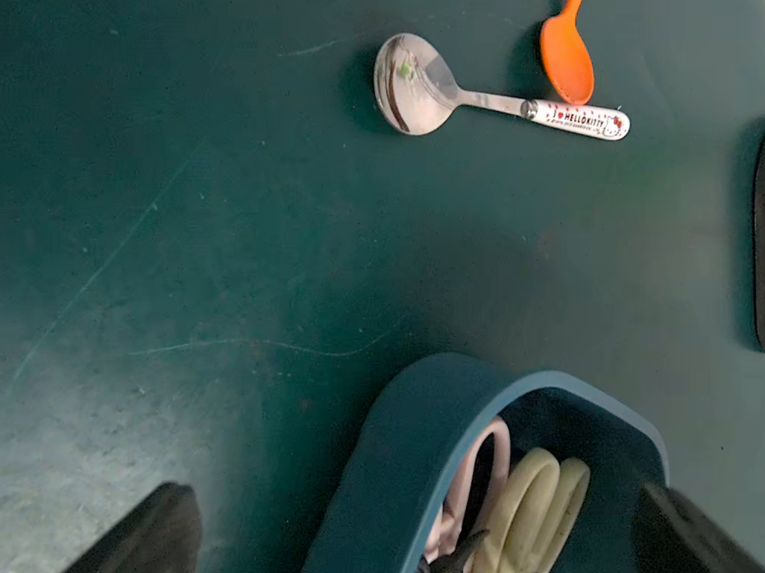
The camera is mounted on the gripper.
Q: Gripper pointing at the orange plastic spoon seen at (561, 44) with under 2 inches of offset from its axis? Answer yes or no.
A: No
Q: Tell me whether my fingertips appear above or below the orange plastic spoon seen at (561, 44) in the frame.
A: Below
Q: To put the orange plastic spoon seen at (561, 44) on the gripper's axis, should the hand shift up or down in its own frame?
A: up
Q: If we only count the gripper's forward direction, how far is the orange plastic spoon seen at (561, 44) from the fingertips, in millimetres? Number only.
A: 202
